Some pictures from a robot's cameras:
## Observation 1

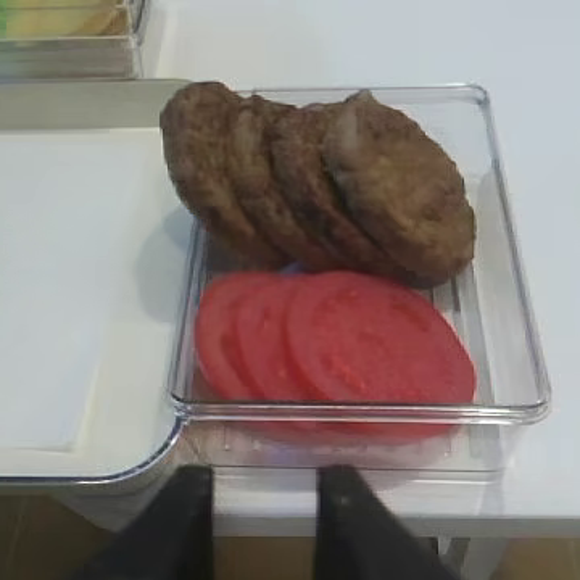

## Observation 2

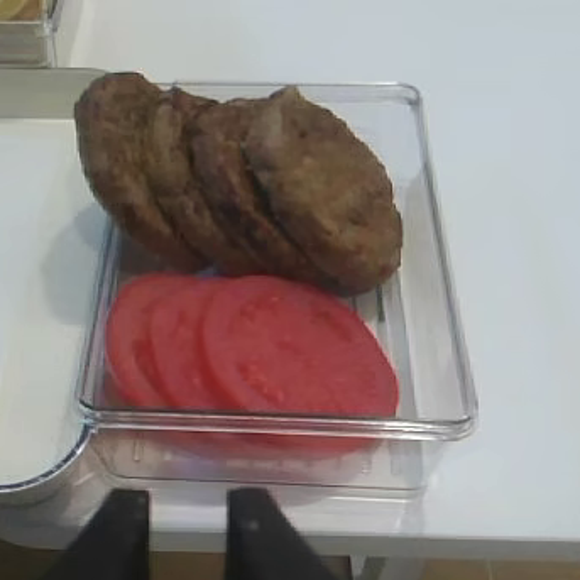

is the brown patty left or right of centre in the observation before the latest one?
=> Right.
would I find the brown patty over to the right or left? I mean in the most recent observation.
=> Left.
